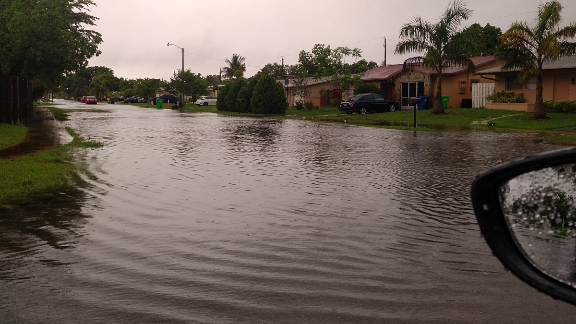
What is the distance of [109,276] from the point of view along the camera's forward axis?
489 centimetres

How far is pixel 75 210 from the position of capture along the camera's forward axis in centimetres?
771

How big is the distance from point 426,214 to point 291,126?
20.6m

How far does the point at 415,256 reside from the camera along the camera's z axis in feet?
18.1

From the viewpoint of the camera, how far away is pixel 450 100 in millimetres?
43438

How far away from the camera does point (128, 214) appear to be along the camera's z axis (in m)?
7.47

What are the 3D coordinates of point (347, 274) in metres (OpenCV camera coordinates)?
(0.52, 1.00, 4.91)

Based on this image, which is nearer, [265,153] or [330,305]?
[330,305]

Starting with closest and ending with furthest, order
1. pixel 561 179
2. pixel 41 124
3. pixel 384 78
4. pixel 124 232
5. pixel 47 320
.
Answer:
pixel 561 179 < pixel 47 320 < pixel 124 232 < pixel 41 124 < pixel 384 78

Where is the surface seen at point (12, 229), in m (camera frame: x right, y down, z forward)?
(-3.27, 0.80, 6.60)

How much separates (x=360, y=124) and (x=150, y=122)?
471 inches

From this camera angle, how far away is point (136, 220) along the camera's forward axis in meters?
7.15

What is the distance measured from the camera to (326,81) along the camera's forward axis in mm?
58750

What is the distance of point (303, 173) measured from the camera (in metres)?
11.3

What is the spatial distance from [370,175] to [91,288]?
23.9ft

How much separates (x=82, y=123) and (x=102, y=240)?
26.1m

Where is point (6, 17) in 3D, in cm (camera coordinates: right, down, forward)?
(-1343, -691, 2659)

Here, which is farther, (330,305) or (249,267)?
(249,267)

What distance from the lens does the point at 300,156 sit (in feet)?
47.3

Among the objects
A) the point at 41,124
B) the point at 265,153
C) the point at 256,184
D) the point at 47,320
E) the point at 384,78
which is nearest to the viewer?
the point at 47,320

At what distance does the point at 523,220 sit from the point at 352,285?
317 cm

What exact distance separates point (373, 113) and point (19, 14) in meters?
25.3
